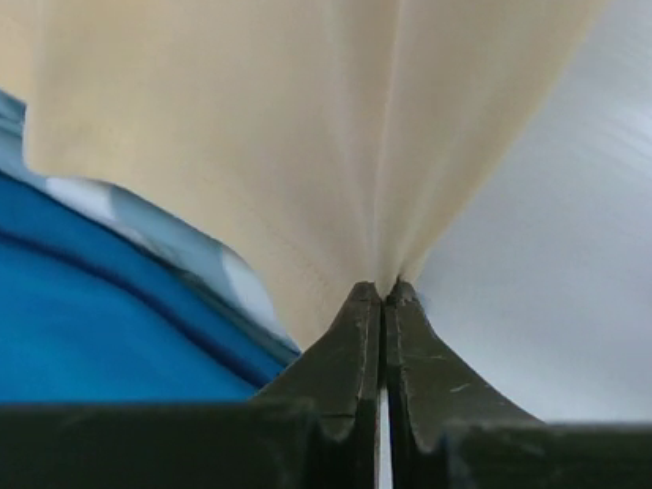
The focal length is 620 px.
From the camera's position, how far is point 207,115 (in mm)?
189

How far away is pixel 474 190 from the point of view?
171 millimetres

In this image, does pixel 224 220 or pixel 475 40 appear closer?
pixel 475 40

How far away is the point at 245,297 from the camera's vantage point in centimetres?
20.8

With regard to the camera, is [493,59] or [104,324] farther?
[104,324]

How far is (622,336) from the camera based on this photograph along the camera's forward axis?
0.616 ft

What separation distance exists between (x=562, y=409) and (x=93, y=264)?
0.174m

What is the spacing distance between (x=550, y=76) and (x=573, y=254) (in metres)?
0.057

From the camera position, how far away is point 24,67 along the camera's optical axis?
0.200m

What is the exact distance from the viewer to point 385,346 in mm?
103

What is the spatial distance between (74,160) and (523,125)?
0.139m

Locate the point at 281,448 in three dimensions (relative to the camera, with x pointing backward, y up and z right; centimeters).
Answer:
(-3.5, -1.1, -0.2)

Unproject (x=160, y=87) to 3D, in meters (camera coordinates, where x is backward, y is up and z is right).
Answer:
(-0.190, 0.048, -0.050)

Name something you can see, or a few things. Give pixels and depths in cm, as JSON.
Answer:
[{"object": "peach cloth", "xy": [313, 44], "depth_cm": 16.3}, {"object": "blue shirt", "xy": [11, 297], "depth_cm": 22.8}]

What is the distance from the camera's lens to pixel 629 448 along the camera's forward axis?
32mm

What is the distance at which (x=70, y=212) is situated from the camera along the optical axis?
0.220 metres

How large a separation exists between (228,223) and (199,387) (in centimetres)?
6.1

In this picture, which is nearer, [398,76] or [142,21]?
[398,76]
